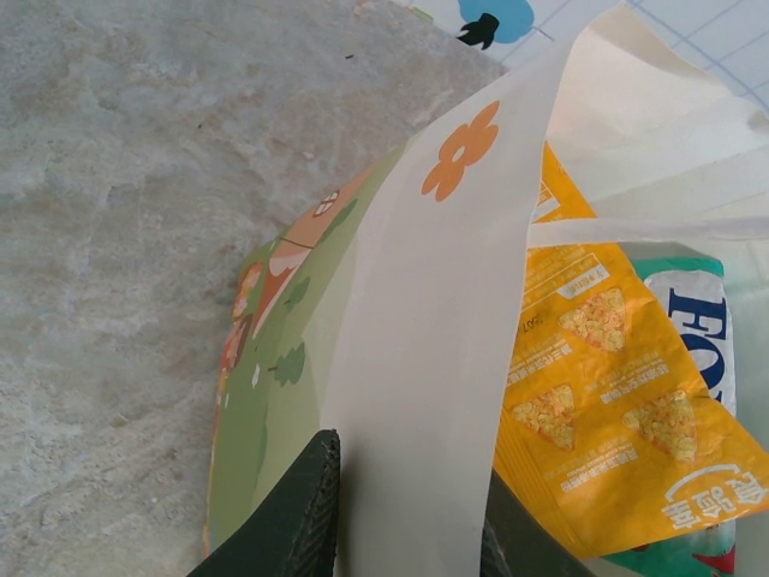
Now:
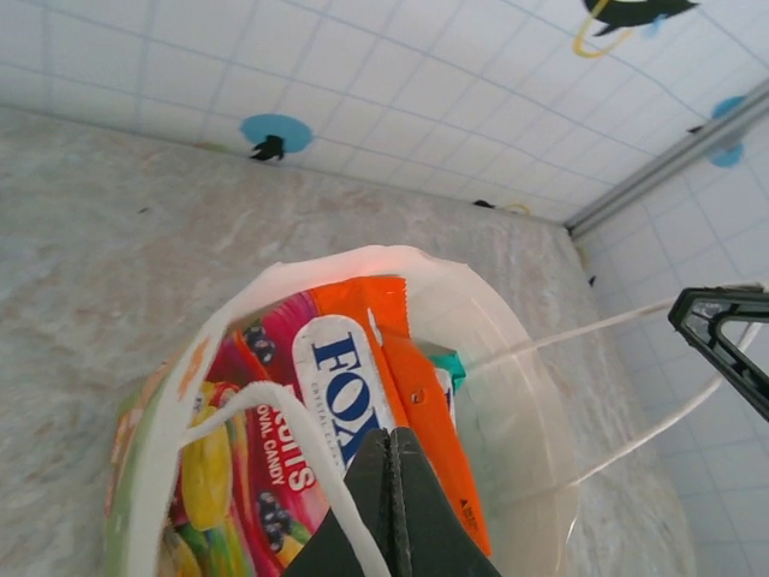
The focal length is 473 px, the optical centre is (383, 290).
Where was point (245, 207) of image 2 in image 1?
[447, 85]
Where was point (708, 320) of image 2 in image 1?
moved
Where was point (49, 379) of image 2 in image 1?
[238, 201]
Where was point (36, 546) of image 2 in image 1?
[205, 364]
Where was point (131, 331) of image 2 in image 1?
[320, 178]
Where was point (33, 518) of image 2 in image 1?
[205, 336]
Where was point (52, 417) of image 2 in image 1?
[235, 241]
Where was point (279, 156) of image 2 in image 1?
[484, 45]
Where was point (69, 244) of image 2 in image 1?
[275, 69]
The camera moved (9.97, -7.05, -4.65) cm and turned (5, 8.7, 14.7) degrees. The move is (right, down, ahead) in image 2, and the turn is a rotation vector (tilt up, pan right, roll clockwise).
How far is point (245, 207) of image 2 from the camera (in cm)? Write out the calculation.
Match in image 1: (447, 85)
Lens distortion: small
Corrected for the turn = (447, 85) rotated by (-5, -8.7, -14.7) degrees = (328, 132)
Disparity in x = 328 - 245 = 83 px
Pixels from centre = 328 - 383 = -55 px
Depth = (focal length × move right - pixels from centre × move ahead) / disparity = (473 × 9.97 - (-55) × (-4.65)) / 83 = (4715.81 - 255.75) / 83 = 4460.06 / 83 = 53.7 cm
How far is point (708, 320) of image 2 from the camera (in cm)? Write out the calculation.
Match in image 1: it moved, so can't triangulate
Depth by eye ≈ 17.6 cm
